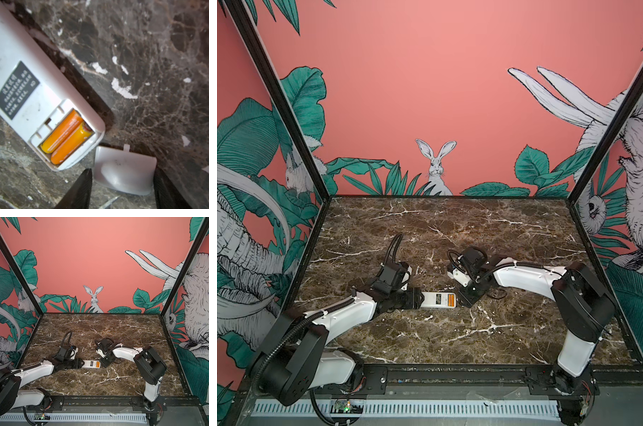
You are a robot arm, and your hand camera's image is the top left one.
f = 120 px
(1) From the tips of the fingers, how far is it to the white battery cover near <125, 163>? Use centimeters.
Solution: 1.5 cm in a straight line.
